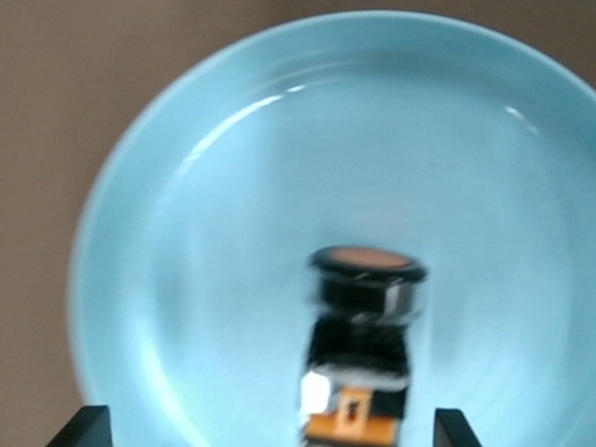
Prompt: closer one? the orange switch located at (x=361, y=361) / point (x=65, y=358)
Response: The orange switch located at (x=361, y=361) is closer.

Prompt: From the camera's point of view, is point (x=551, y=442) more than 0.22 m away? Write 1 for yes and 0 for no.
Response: 0

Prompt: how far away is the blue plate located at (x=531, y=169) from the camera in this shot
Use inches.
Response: 6.3 in or so.

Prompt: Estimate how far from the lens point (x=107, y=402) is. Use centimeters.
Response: Its depth is about 18.2 cm.

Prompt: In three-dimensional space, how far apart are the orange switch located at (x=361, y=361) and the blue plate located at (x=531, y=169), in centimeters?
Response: Best guess: 7.5 cm.

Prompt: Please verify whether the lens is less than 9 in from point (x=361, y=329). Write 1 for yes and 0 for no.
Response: 1

